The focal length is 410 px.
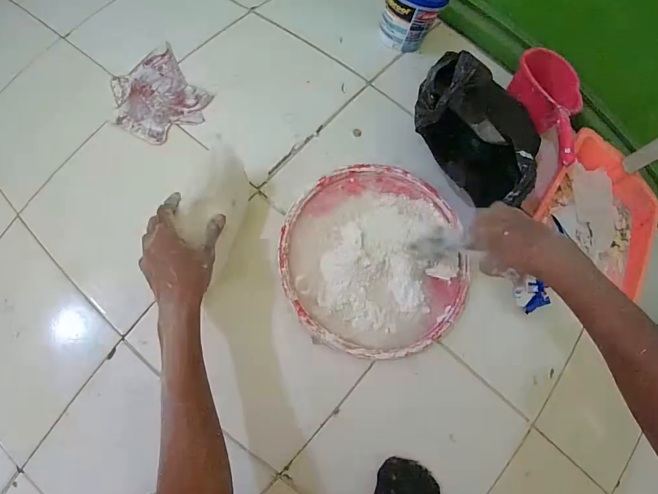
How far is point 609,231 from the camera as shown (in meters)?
0.672

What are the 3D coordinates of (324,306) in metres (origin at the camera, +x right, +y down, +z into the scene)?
(-0.005, 0.083, 0.561)

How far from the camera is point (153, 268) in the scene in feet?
1.402

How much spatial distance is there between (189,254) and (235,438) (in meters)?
0.270

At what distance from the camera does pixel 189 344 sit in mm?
385

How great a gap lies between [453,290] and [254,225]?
31.5 cm

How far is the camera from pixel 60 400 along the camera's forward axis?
1.513 ft

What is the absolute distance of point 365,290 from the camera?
57.2 centimetres

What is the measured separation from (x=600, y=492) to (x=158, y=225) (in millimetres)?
903

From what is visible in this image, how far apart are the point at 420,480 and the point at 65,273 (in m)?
0.613

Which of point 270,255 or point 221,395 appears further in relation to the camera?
point 270,255

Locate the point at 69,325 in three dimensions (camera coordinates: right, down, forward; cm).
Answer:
(-37.8, 10.9, 49.3)

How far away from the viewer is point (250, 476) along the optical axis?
1.599 ft

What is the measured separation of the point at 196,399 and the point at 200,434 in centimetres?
3.6

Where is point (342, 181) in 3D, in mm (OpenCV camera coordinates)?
(21, -101, 618)

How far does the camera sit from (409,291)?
579mm

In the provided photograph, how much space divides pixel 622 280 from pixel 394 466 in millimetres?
586

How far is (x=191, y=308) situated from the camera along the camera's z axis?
1.327 feet

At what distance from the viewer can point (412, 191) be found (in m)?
0.634
